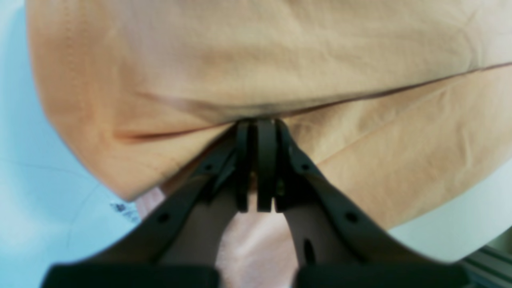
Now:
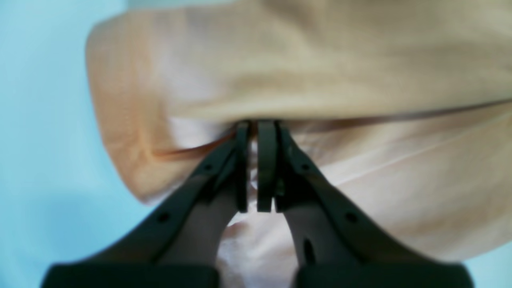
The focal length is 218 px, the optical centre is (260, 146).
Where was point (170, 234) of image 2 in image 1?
on the gripper
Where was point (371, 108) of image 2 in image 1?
[238, 37]
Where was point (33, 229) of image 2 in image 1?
out of view
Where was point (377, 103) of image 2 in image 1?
[245, 33]
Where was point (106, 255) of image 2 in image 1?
on the gripper
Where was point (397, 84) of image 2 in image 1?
[266, 18]
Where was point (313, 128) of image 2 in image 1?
[173, 52]
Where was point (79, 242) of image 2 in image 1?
out of view
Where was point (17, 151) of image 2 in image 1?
out of view
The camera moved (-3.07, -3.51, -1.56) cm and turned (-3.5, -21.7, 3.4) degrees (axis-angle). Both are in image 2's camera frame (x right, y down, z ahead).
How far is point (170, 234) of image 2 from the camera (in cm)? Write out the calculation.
In image 1: it moves with the camera, so can't triangulate
Depth ≈ 5.6 cm
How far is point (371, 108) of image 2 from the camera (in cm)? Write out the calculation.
In image 1: (238, 37)
Lens distortion: small
Corrected for the turn = (238, 37) rotated by (3.5, 21.7, -3.4) degrees = (315, 15)
Disparity in y = 15 - 108 = -93 px
Pixels from centre = 15 - 146 = -131 px
Depth = (focal length · move down - pixels from centre · move ahead) / disparity = (218 · (-3.51) - (-131) · (-1.56)) / (-93) = (-765.18 - 204.36) / (-93) = -969.54 / (-93) = 10.4 cm
